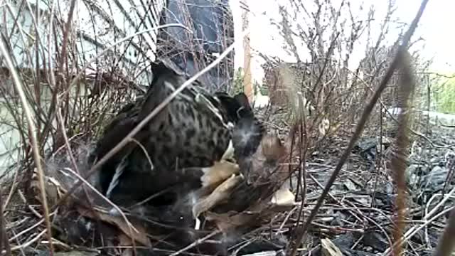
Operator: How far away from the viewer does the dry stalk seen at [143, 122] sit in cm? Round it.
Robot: 105 cm
